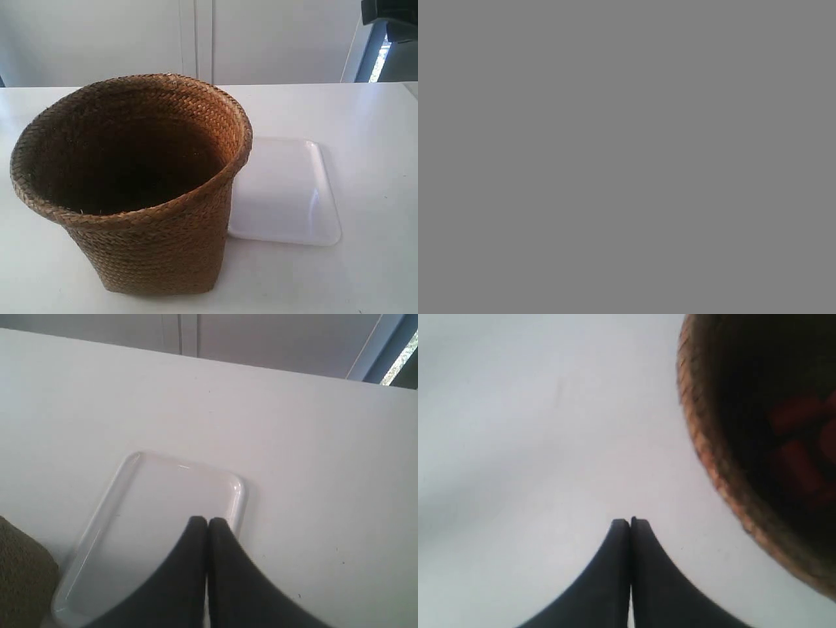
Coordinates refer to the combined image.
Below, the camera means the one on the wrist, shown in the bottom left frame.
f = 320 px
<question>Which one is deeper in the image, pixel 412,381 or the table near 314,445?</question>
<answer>pixel 412,381</answer>
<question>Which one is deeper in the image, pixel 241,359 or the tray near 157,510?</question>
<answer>pixel 241,359</answer>
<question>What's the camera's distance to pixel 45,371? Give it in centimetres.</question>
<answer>62.7</answer>
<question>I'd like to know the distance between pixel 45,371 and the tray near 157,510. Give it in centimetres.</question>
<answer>37.8</answer>
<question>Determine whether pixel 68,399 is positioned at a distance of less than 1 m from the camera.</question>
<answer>yes</answer>
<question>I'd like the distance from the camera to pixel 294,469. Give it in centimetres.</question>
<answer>50.8</answer>
